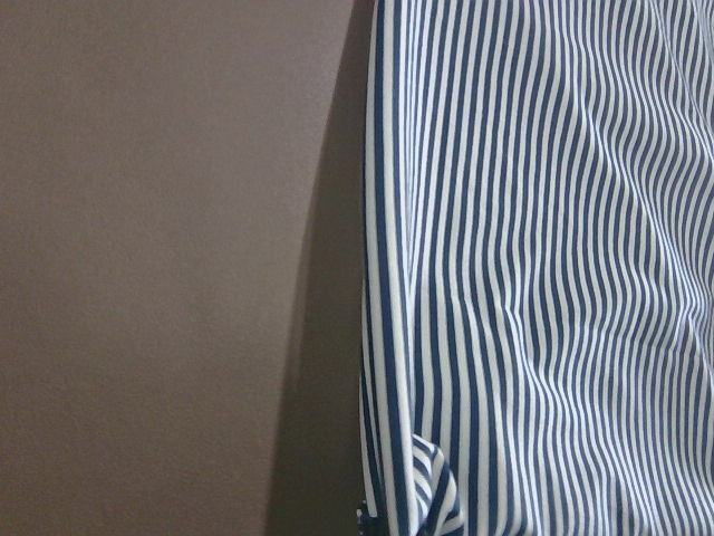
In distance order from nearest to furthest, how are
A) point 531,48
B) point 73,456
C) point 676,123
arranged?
point 73,456
point 531,48
point 676,123

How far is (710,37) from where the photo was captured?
0.309m

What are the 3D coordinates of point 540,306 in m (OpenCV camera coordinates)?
(0.075, 0.014, 0.212)

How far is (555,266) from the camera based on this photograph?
8.68 inches

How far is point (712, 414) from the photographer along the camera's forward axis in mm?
251

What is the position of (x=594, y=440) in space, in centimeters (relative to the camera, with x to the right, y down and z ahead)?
(9.8, 7.0, 21.4)

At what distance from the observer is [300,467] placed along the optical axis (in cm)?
15.9

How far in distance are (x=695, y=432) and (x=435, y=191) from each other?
7.02 inches

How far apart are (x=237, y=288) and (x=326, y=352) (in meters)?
0.035

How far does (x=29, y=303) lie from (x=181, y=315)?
37 mm

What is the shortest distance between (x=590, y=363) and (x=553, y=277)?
40 mm

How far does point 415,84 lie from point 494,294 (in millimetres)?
86

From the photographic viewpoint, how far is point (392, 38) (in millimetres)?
193

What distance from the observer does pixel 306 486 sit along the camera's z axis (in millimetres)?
159

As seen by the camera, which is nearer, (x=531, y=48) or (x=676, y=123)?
(x=531, y=48)

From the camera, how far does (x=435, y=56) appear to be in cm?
20.6

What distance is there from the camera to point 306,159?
174 mm

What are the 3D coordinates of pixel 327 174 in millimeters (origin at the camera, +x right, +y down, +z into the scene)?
(-10, -33, 177)

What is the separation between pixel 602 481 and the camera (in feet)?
0.696

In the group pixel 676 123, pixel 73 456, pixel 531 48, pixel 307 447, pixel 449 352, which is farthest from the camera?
pixel 676 123

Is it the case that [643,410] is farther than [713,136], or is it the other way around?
[713,136]

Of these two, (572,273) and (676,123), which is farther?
(676,123)

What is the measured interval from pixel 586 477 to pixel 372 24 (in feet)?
0.642
